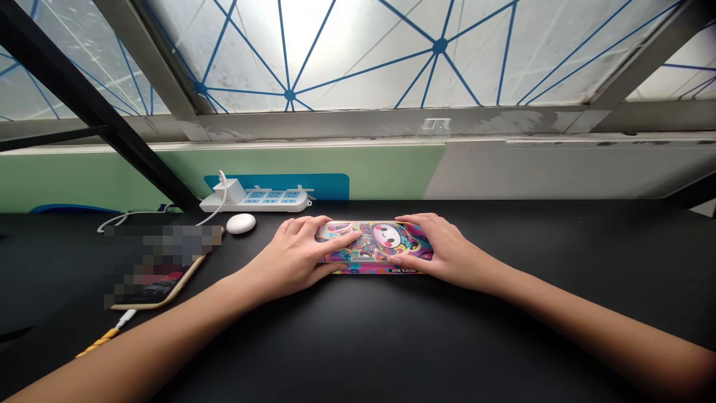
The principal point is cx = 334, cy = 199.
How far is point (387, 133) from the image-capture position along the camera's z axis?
392 mm

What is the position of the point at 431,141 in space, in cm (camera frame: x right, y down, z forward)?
(18.9, -15.1, 34.4)

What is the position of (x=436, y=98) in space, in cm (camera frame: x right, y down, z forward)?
(19.9, -26.3, 34.5)

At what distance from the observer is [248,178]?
419 millimetres

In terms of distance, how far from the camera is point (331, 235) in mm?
270

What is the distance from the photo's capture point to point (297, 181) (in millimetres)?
423

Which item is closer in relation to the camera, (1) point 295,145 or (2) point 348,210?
(1) point 295,145

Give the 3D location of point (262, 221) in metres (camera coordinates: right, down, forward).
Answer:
(-0.155, 0.062, 0.376)

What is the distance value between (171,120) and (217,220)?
34.6cm

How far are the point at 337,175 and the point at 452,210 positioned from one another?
0.31 meters

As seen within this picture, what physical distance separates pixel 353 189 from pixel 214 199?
320mm

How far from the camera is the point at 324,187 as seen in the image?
43.0 centimetres

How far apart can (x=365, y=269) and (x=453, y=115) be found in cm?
43.2

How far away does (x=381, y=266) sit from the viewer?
26.8cm

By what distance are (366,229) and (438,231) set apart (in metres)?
0.10

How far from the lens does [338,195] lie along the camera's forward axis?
0.45 meters

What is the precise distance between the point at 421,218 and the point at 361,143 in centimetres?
22.6

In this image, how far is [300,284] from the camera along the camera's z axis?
0.696 feet

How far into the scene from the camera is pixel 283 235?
248 mm
